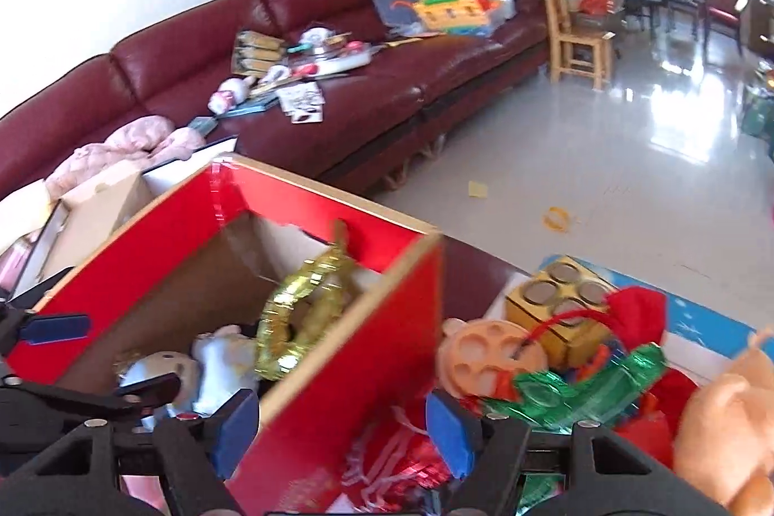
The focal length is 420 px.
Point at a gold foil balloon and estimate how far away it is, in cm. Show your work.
Pixel: (325, 276)
Opposite edges: (256, 362), (348, 256)
Apparent size = √((348 − 256)² + (362 − 256)²) = 140 px
True size ≈ 11.7 cm
Distance = focal length × true size ÷ apparent size = 420 × 11.7 ÷ 140 = 35.1 cm
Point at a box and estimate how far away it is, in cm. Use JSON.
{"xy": [185, 268], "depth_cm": 41.6}
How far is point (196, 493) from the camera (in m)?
0.062
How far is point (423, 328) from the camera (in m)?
0.321
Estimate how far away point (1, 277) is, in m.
0.741
